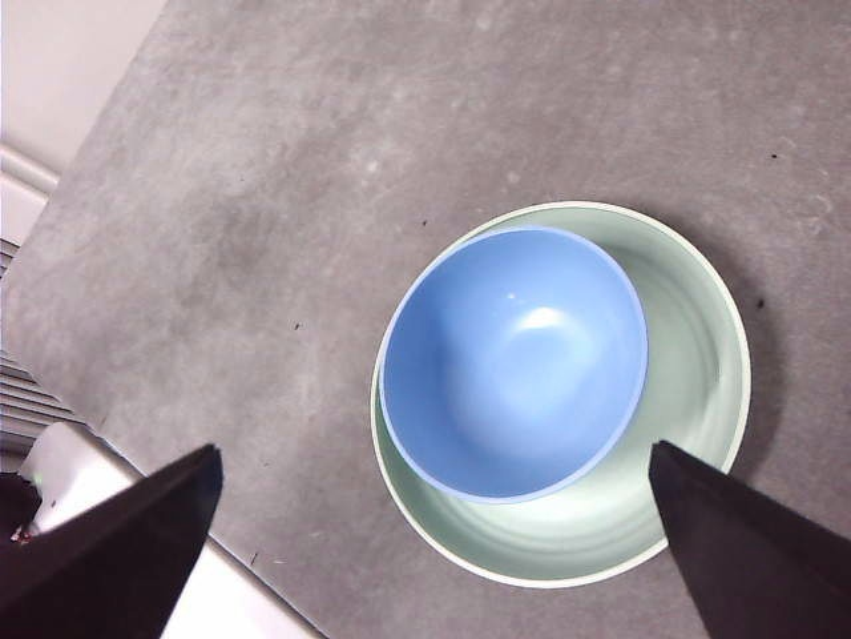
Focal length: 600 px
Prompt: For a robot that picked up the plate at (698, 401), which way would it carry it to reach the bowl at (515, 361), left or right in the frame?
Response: left

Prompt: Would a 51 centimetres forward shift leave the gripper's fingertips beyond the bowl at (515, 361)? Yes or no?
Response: yes

